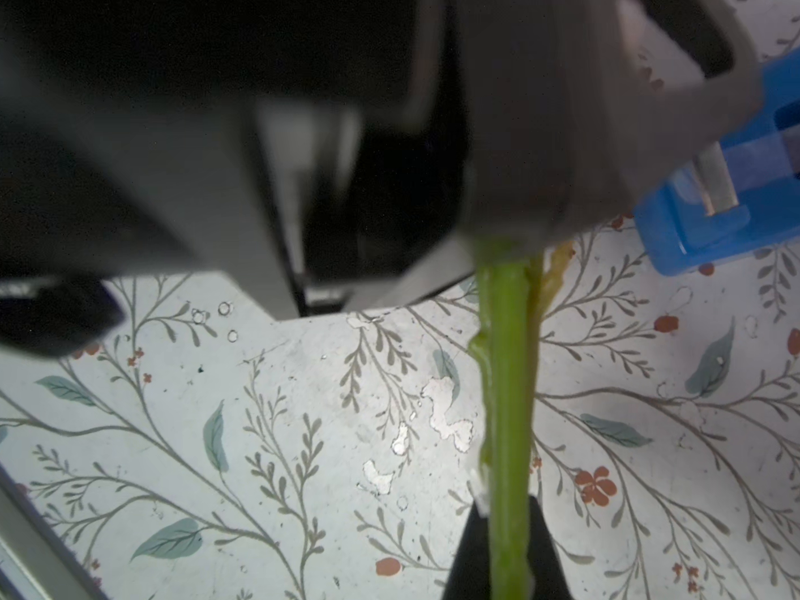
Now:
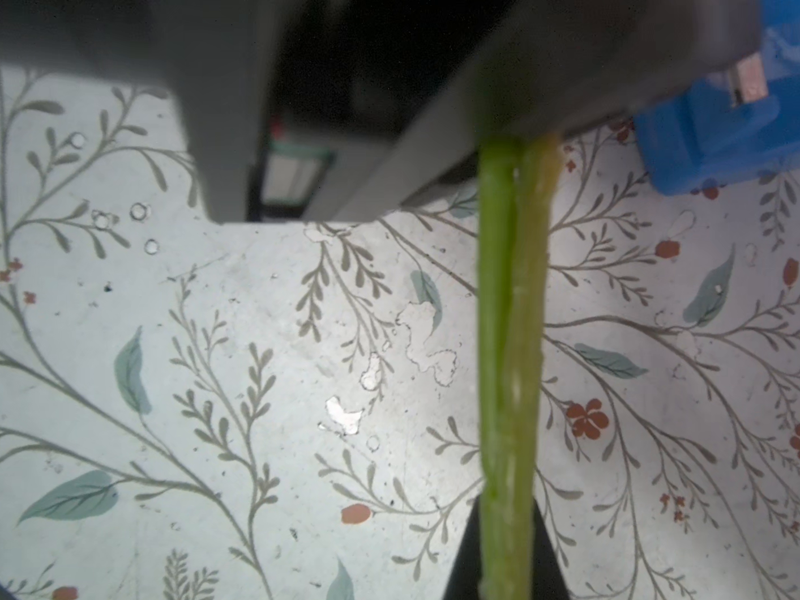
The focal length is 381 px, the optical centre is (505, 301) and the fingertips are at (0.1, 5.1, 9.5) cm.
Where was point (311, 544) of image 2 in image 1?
[351, 592]
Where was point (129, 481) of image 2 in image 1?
[211, 528]
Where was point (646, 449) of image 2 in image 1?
[656, 517]
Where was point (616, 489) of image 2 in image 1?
[627, 556]
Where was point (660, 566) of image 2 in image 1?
out of view
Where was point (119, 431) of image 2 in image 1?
[205, 486]
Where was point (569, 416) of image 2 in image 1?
[578, 482]
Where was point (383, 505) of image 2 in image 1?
[411, 560]
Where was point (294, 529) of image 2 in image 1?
[337, 577]
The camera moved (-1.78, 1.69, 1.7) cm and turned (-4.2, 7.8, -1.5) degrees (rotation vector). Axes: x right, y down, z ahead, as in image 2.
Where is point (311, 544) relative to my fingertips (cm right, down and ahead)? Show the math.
Match in image 1: (351, 592)
Lens distortion: small
With the camera's turn undone = (351, 592) rotated by (4.2, -7.8, 1.5) degrees = (289, 563)
Parallax in x = 289 - 311 = -22 px
Pixels from centre = 289 - 505 = -216 px
Depth = (focal length * move right - pixels from centre * move ahead) / parallax = (381 * (-1.78) - (-216) * 1.7) / (-22) = (-678.18 - (-367.2)) / (-22) = -310.98 / (-22) = 14.1 cm
Right of the camera ~ -7.2 cm
Down from the camera ~ 8.4 cm
Offset = (right, down, depth) - fingertips = (-7.2, 8.4, 14.1) - (0.1, 5.1, 9.5) = (-7.3, 3.3, 4.6) cm
Between the fingers? no
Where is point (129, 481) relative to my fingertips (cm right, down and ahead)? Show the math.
Match in image 1: (211, 528)
Lens distortion: small, but non-square pixels can throw off triangulation
Estimated depth ~ 13.6 cm
Right of the camera ~ -13.5 cm
Down from the camera ~ 6.0 cm
Offset = (right, down, depth) - fingertips = (-13.5, 6.0, 13.6) - (0.1, 5.1, 9.5) = (-13.6, 0.9, 4.1) cm
Between the fingers? no
